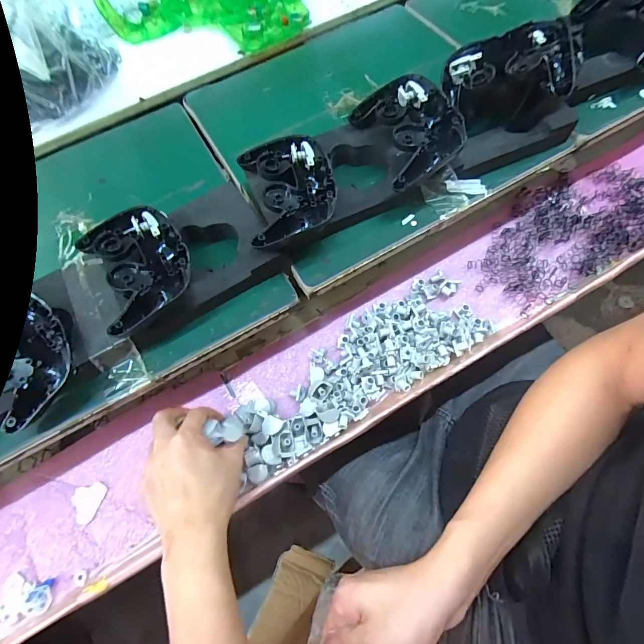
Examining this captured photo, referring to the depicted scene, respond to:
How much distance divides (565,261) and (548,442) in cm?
30.2

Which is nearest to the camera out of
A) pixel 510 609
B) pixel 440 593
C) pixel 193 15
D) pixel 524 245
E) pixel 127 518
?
pixel 440 593

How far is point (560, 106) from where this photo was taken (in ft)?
1.47

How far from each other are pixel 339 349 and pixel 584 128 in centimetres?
45.8

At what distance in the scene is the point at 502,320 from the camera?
0.49 meters

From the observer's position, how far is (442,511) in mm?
424

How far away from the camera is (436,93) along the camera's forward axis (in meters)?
0.42

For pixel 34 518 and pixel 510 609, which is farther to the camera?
pixel 34 518

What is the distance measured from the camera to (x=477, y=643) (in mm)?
380

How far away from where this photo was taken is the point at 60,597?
0.40 m

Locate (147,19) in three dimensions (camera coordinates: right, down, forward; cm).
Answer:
(-30.1, -52.1, 63.3)

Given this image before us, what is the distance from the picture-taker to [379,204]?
0.43 meters

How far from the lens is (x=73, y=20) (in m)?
0.61

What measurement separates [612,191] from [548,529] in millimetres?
469

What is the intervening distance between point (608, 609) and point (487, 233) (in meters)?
0.44

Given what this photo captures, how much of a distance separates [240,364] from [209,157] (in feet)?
0.95

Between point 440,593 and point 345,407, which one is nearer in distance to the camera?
point 440,593

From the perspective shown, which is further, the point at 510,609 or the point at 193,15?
the point at 193,15

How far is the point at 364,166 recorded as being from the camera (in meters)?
0.48

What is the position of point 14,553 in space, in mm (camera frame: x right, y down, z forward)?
(-350, 264, 419)

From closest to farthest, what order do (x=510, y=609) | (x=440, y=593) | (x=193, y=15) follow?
(x=440, y=593), (x=510, y=609), (x=193, y=15)

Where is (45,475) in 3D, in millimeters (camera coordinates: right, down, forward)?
(-339, 188, 451)

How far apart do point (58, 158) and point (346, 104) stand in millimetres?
422
